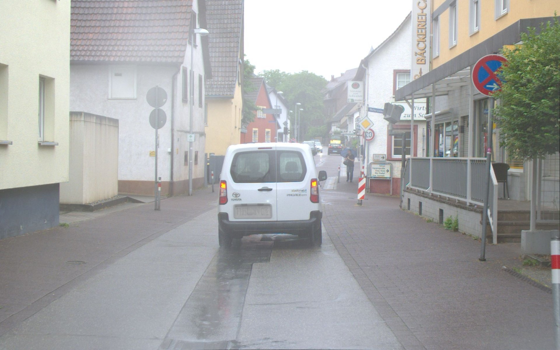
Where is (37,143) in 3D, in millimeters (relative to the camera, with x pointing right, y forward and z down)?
(-4239, 17620, -492)

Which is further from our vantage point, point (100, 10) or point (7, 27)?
point (100, 10)

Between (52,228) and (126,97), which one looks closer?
(52,228)

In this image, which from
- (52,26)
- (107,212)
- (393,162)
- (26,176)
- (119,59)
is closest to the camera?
(26,176)

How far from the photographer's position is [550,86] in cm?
1249

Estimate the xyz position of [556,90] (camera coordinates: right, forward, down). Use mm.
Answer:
(3493, 12561, -1014)

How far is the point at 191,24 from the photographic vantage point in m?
38.8

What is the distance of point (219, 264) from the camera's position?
1644 cm

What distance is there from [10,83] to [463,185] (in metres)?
9.51

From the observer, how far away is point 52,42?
18.5 metres

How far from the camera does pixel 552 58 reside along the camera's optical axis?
12.8 m

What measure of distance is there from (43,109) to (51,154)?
3.14 ft

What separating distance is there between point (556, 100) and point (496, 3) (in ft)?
40.5

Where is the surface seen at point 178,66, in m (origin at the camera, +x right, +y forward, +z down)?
(-3.77, 37.94, -3.95)

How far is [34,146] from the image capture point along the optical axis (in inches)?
689

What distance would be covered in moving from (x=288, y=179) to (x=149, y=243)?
2.94 meters

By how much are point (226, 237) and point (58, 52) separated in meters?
5.28

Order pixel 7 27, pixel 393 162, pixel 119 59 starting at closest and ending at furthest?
1. pixel 7 27
2. pixel 119 59
3. pixel 393 162

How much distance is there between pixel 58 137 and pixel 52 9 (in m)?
2.48

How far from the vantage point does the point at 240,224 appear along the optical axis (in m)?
16.4

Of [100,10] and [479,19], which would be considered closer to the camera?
[479,19]

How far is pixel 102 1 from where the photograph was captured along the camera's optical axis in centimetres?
4005

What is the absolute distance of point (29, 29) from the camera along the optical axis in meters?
17.0
